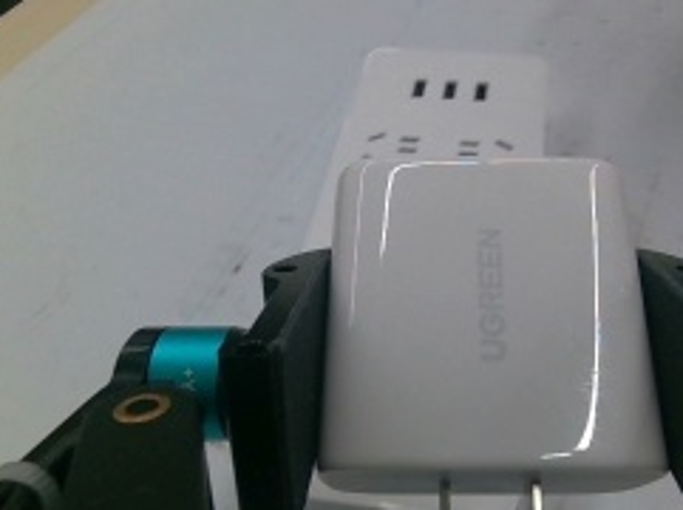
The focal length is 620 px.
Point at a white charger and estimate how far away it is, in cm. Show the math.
Position in the image: (488, 383)
Opposite edges: (327, 381), (650, 381)
Apparent size = 650 − 327 = 323 px
Actual size ≈ 4.1 cm
Depth = focal length × actual size ÷ apparent size = 620 × 4.1 ÷ 323 = 7.9 cm
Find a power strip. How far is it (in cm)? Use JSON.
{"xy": [449, 106], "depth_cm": 27.2}
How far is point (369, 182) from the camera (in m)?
0.090
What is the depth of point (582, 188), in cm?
9.0
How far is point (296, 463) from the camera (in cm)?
7.0
